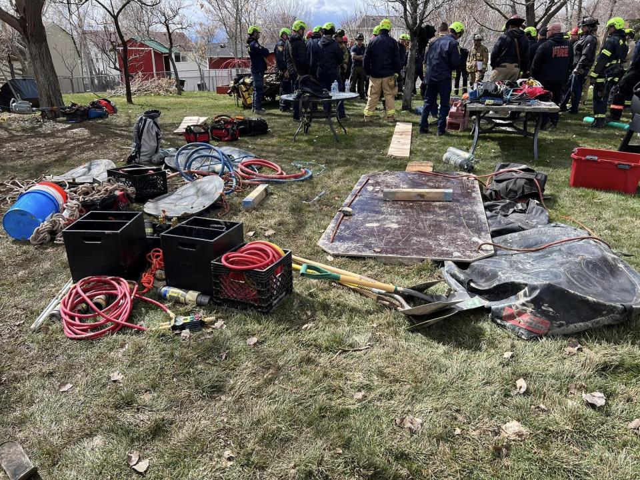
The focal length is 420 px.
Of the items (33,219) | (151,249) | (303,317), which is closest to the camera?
(303,317)

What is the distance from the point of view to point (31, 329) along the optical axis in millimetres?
2840

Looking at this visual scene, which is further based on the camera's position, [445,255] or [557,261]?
[445,255]

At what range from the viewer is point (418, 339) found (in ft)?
8.80

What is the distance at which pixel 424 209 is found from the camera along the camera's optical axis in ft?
15.3

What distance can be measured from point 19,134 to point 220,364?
990 centimetres

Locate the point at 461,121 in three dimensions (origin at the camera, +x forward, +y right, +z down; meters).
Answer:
(8.75, 2.91, -2.44)

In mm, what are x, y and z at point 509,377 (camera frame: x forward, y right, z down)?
(2365, 1058, 765)

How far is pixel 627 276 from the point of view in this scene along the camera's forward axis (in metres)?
2.91

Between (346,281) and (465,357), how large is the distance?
102 centimetres

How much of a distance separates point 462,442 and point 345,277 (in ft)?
4.70

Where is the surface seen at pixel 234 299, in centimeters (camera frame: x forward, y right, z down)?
(301, -61, 42)

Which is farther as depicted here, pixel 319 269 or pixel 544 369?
pixel 319 269

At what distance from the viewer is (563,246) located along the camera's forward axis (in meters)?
3.26

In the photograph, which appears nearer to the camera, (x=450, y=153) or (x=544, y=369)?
(x=544, y=369)

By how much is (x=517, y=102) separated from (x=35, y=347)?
682cm

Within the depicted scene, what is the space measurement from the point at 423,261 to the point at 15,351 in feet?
9.75

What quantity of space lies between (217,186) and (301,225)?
1.23m

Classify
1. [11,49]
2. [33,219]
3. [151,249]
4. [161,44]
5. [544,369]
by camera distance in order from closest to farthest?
[544,369] < [151,249] < [33,219] < [11,49] < [161,44]

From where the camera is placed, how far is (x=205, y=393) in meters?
2.31

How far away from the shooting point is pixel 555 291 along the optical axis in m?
2.62

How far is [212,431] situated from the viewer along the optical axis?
2.08 metres

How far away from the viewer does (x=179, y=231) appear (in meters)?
3.26
